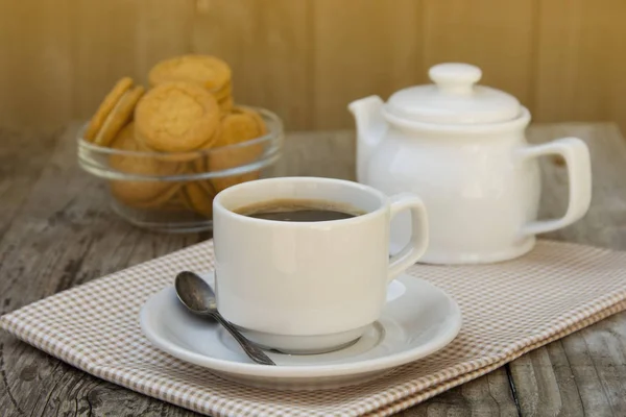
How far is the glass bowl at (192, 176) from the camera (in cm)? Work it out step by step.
Edges: (78, 163), (283, 137)
True size: about 13.5 cm
Size in the image = sqrt((283 - 78)^2 + (163 - 137)^2) = 207 px
Focal length: about 1820 px
Depth = focal length * true size / size in the image = 1820 * 13.5 / 207 = 118.7 cm
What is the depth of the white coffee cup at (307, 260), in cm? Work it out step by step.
Edges: (213, 243), (428, 243)
True size: about 10.9 cm
Size in the image = 428 - 213 = 215 px
Depth = focal length * true size / size in the image = 1820 * 10.9 / 215 = 92.3 cm
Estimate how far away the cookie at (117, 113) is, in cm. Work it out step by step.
Edges: (141, 85), (99, 145)
True size: about 4.8 cm
Size in the image = sqrt((141 - 99)^2 + (145 - 85)^2) = 73 px
Depth = focal length * true size / size in the image = 1820 * 4.8 / 73 = 119.7 cm
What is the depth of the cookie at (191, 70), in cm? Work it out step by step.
Edges: (151, 69), (231, 77)
True size: about 5.4 cm
Size in the image = sqrt((231 - 151)^2 + (77 - 69)^2) = 80 px
Depth = focal length * true size / size in the image = 1820 * 5.4 / 80 = 122.8 cm
